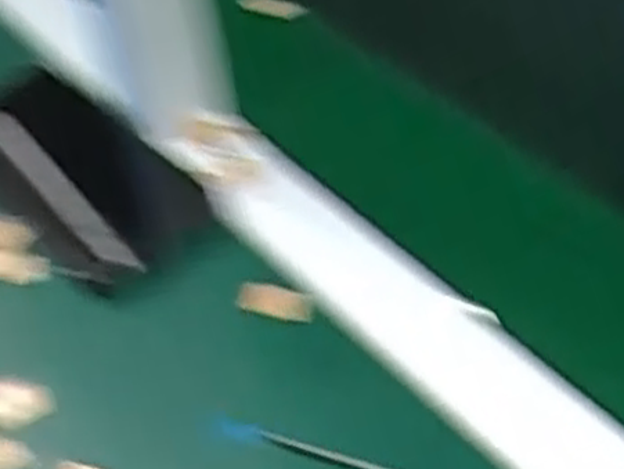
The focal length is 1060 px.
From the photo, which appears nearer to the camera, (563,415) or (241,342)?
(563,415)

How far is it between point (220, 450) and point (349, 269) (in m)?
0.11

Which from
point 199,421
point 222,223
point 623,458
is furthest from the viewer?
point 222,223

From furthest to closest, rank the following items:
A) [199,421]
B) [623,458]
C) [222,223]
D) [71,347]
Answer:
[222,223]
[71,347]
[199,421]
[623,458]

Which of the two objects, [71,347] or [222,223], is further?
[222,223]

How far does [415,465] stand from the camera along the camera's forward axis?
1.287 feet

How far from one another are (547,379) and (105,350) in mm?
191

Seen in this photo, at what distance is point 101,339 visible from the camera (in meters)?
0.47

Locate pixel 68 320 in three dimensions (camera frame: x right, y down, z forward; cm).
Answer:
(-10.9, 3.9, 48.3)

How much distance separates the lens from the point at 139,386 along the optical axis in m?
0.45

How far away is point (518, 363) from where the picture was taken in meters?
0.42

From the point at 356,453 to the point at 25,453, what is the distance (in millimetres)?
135

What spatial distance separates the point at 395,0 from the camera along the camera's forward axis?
4.067 ft

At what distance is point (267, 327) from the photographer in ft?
1.51

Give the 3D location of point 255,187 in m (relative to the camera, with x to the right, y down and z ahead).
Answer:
(-0.027, -0.023, 0.520)

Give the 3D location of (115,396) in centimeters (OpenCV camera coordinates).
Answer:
(-8.2, 6.8, 44.7)

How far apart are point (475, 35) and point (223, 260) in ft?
3.13

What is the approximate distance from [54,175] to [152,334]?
0.13m

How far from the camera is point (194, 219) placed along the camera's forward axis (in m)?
0.54

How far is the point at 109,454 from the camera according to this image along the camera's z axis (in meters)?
0.42

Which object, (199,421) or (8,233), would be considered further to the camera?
(8,233)

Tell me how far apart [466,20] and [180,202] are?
871 mm

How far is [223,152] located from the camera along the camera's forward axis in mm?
550
